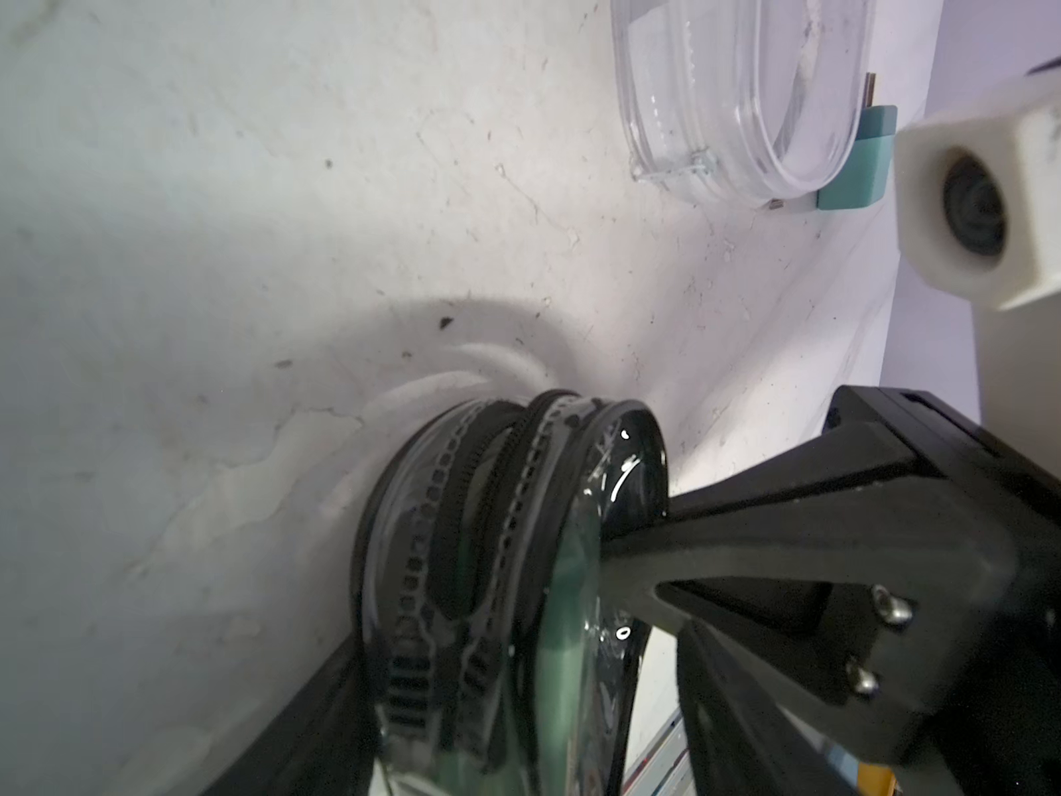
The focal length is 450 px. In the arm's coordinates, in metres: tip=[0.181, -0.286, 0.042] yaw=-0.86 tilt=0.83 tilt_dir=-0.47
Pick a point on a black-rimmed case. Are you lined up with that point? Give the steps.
Black-rimmed case: at (504, 564)
Going straight down, the gripper lands at: (462, 590)
Offset right in the picture ~ -0.015 m, after correcting for the viewing angle (in raw pixels, the point is right of the landing spot)
Offset up in the picture ~ 0.026 m
Picture right, in the arm's axes = (cos(yaw), sin(yaw)) = (cos(-0.86), sin(-0.86)) = (0.652, -0.758)
Picture up, in the arm's axes = (-sin(yaw), cos(yaw)) = (0.758, 0.652)
Move = offset right * picture right + offset up * picture up = -0.015 * (0.652, -0.758) + 0.026 * (0.758, 0.652) = (0.010, 0.028) m
Target = tip + move = (0.181, -0.286) + (0.010, 0.028) = (0.191, -0.258) m
Length of the move = sqrt(0.010**2 + 0.028**2) = 0.030 m
Lined up (within 0.02 m)? 0.030 >= 0.02, so no
